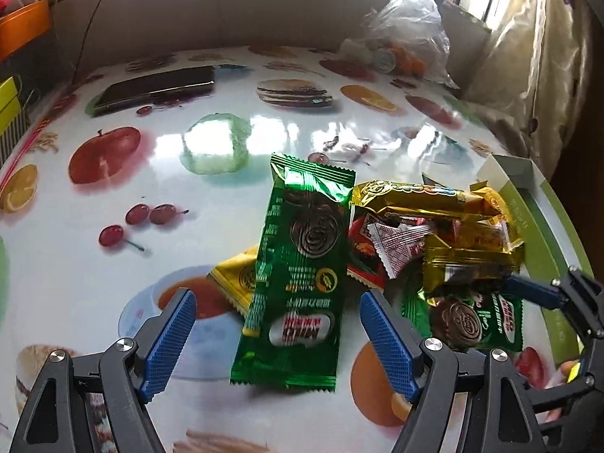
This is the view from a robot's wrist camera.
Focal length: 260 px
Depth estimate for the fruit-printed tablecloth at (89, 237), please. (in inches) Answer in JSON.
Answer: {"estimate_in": 5.9}
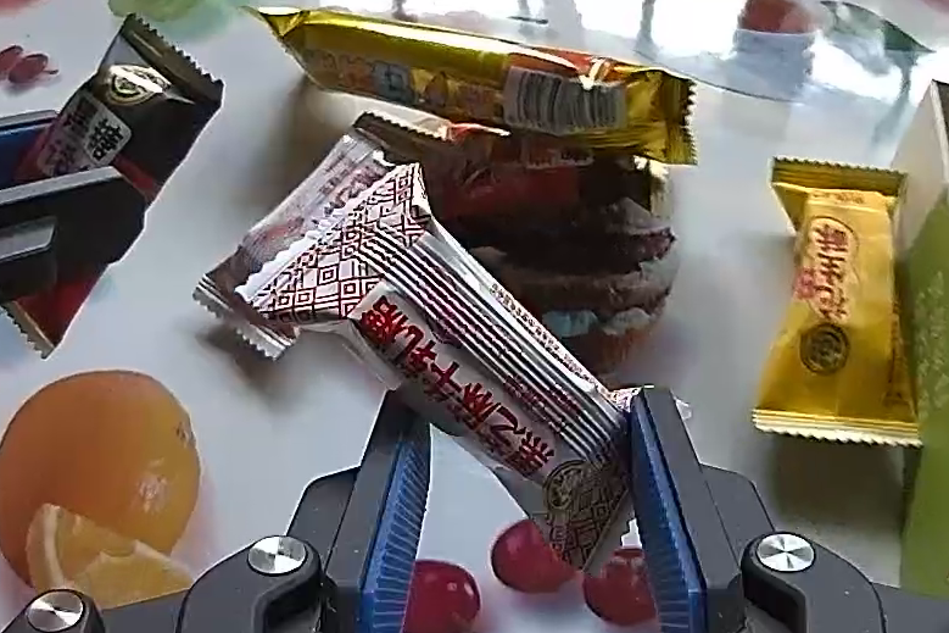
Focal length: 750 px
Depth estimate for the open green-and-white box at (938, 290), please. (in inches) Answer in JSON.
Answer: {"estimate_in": 6.0}
